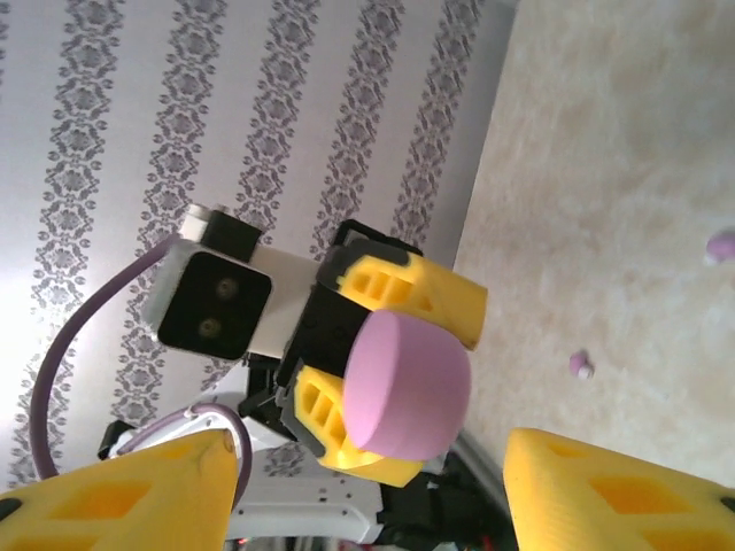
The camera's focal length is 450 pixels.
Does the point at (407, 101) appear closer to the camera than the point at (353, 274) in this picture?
nope
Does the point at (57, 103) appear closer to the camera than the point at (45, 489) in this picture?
nope
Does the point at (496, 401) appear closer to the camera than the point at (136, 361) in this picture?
yep
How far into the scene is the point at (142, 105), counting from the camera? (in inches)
From the viewpoint of this photo, the point at (142, 105) is 26.7in away.
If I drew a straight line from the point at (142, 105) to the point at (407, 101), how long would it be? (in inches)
The real-world distance between the point at (142, 105) and the point at (407, 101) is approximately 16.6in.
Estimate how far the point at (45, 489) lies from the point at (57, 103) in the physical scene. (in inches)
The straight-line distance between the point at (57, 103) and the point at (45, 489) is 30.1in.
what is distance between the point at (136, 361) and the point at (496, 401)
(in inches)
The point at (136, 361) and the point at (496, 401) are 22.7in apart.
